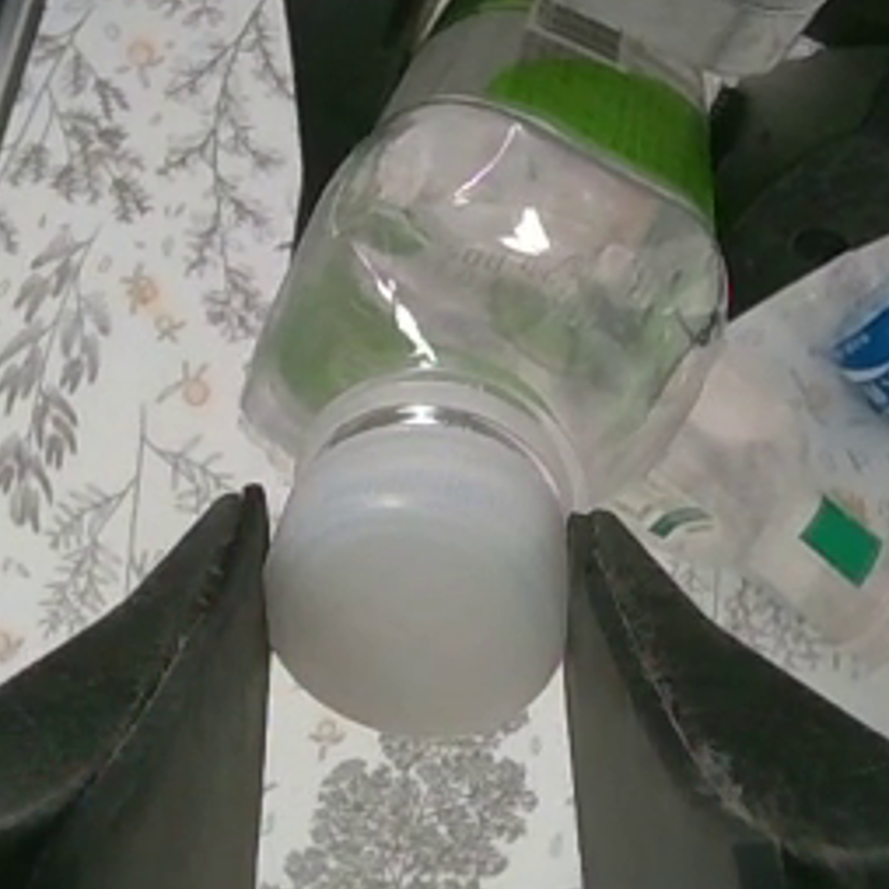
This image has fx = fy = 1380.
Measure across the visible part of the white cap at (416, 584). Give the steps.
Real size ≈ 3.4 cm
Edge pixels: (416, 421), (416, 736)
Apparent size = 736 − 421 = 315 px
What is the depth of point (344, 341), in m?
0.170
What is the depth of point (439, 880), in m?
0.451
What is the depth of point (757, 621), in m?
0.502
